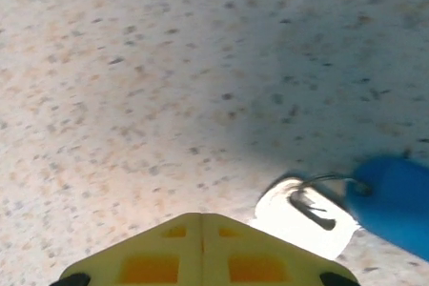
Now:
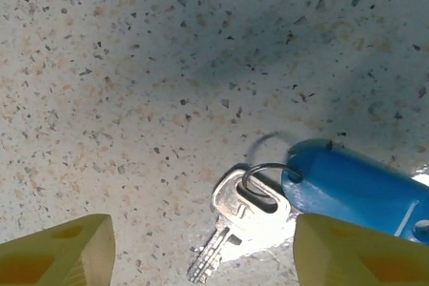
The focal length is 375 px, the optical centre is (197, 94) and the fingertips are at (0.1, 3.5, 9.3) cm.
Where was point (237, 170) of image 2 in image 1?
[289, 178]
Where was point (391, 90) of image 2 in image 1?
out of view
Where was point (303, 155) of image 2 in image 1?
[373, 165]
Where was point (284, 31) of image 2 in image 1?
[354, 13]
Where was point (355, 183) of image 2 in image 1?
out of view
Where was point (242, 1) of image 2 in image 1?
out of view
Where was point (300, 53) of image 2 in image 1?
[374, 40]
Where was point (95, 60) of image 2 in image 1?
[127, 47]
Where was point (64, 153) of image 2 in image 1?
[91, 150]
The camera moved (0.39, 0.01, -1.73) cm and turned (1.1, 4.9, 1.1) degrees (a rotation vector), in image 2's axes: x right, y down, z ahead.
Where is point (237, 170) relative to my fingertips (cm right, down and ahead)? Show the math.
Same point in image 1: (289, 178)
Lens distortion: small
With the camera's turn undone = (289, 178) rotated by (-1.1, -4.9, -1.1) degrees = (258, 183)
Disparity in x = 258 - 237 = 21 px
Pixels from centre = 258 - 197 = 61 px
Depth = (focal length * move right - pixels from centre * move ahead) / disparity = (375 * 0.39 - 61 * (-1.73)) / 21 = (146.25 - (-105.53)) / 21 = 251.78 / 21 = 12.0 cm
Right of the camera = (x - centre x) * depth / focal length = (237 - 197) * 12.0 / 375 = 1.3 cm
Down from the camera = (y - centre y) * depth / focal length = (170 - 94) * 12.0 / 375 = 2.4 cm
From the fingertips = (right, down, depth) - fingertips = (1.3, 2.4, 12.0) - (0.1, 3.5, 9.3) = (1.2, -1.1, 2.7) cm
Between the fingers? no
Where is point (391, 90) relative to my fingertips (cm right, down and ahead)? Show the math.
Same point in image 1: out of view, so can't triangulate
Depth by eye ≈ 10.3 cm
Right of the camera = (x - centre x) * depth / focal length = (391 - 197) * 10.3 / 375 = 5.3 cm
Down from the camera = (y - centre y) * depth / focal length = (90 - 94) * 10.3 / 375 = -0.1 cm
From the fingertips = (right, down, depth) - fingertips = (5.3, -0.1, 10.3) - (0.1, 3.5, 9.3) = (5.2, -3.6, 1.0) cm
Between the fingers? no
